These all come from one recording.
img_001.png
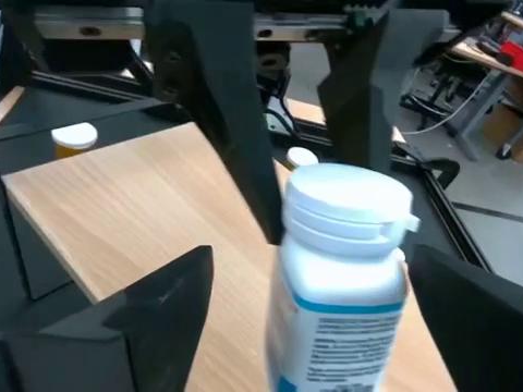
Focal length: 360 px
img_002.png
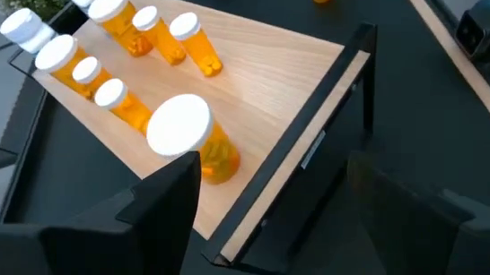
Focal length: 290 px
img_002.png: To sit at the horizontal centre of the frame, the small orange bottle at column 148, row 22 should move right.
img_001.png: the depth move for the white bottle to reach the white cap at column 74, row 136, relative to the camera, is farther
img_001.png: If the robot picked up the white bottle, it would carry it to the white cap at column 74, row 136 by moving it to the left in the frame.
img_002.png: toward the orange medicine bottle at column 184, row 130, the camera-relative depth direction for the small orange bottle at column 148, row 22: closer
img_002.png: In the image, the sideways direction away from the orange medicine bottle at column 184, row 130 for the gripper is right.
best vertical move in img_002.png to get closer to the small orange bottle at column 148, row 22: up
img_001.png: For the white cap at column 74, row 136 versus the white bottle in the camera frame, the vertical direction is up.
